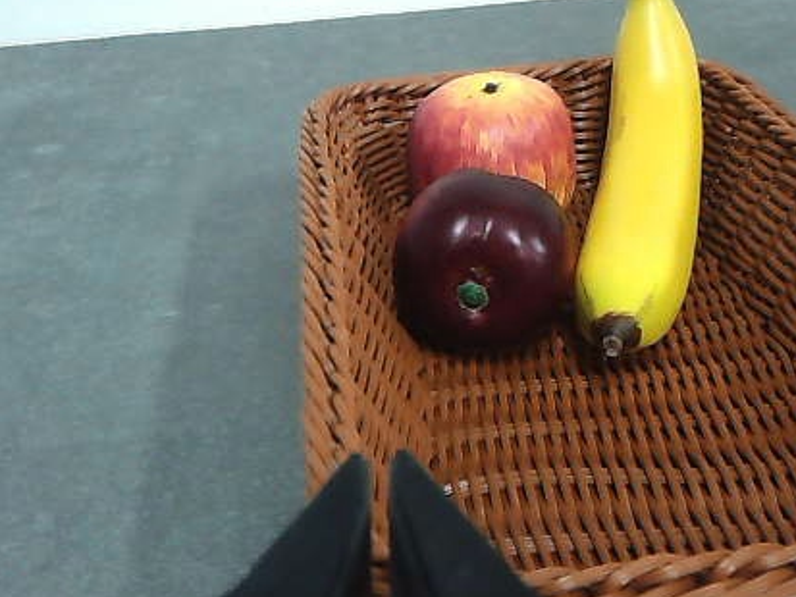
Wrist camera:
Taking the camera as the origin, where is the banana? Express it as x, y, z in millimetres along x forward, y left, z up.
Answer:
(287, -83, 0)
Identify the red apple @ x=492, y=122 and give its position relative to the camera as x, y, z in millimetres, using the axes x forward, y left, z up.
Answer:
(333, -43, 56)
